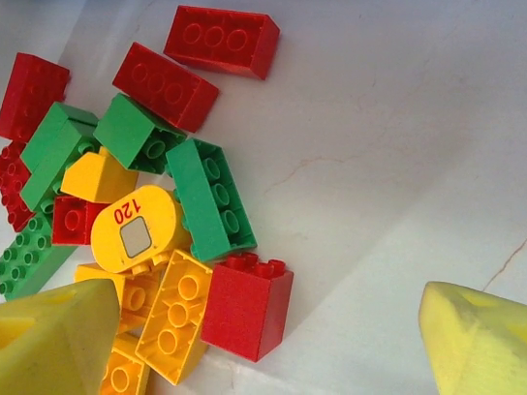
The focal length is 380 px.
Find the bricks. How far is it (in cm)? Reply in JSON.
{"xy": [209, 198], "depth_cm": 19.4}
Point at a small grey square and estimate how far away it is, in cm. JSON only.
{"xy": [137, 240], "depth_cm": 20.9}
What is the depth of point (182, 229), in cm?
20.5
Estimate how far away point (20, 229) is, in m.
0.272
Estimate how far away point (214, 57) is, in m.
0.218
